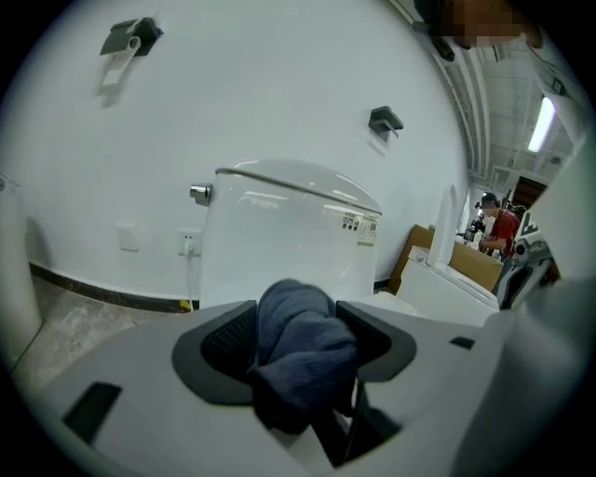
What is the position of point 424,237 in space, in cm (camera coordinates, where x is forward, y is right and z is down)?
(93.5, 105.0, 0.7)

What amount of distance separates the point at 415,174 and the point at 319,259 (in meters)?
1.13

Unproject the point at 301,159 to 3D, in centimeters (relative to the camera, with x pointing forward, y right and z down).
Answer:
(47.7, 1.3, -28.1)

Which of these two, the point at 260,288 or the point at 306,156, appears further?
the point at 306,156

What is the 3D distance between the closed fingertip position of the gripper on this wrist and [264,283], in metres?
0.12

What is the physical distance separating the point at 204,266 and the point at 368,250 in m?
0.34

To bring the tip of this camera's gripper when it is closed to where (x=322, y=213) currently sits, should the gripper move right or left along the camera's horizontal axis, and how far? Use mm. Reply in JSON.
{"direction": "right", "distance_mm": 37}

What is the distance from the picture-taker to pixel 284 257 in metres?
0.23

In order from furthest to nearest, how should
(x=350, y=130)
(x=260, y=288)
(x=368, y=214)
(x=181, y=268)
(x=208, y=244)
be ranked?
(x=350, y=130), (x=181, y=268), (x=368, y=214), (x=260, y=288), (x=208, y=244)

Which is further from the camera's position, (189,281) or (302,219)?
(189,281)

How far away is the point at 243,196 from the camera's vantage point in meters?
0.18

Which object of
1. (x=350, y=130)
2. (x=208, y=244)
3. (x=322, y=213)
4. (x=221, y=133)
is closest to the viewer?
(x=208, y=244)

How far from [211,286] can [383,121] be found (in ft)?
2.72

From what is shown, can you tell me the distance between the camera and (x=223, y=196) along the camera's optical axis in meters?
0.17

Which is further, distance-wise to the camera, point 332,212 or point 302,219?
point 332,212

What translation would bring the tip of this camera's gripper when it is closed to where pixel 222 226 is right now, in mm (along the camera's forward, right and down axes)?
(62, -107, -66)

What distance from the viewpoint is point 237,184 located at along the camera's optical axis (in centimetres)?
17.1

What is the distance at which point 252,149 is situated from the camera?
1.319 ft

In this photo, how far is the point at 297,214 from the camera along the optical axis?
0.22 meters

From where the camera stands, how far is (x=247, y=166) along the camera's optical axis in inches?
6.77

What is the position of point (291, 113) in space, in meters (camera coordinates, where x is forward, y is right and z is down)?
(0.398, -0.020, -0.431)

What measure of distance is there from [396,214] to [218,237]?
1.05m

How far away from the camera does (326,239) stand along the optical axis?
0.27 meters

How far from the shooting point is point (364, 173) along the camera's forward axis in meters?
0.62

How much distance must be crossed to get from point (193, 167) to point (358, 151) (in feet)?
2.16

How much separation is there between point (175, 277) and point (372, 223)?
26.79 inches

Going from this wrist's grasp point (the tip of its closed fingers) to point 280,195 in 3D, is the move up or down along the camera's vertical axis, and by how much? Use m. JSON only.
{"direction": "up", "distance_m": 0.115}
